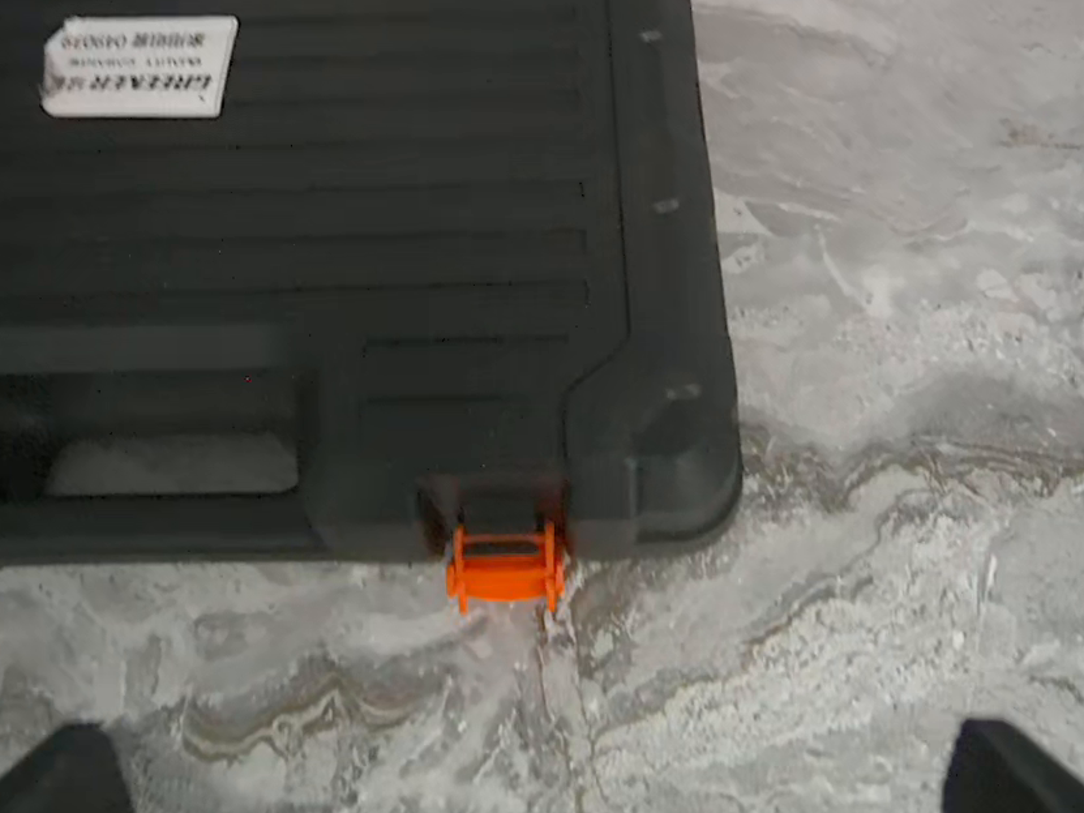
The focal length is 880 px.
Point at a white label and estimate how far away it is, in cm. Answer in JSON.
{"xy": [115, 64], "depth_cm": 30.7}
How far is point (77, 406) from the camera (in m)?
0.284
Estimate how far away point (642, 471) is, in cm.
23.7
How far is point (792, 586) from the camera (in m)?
0.297
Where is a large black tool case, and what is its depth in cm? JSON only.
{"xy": [176, 215], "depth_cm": 27.8}
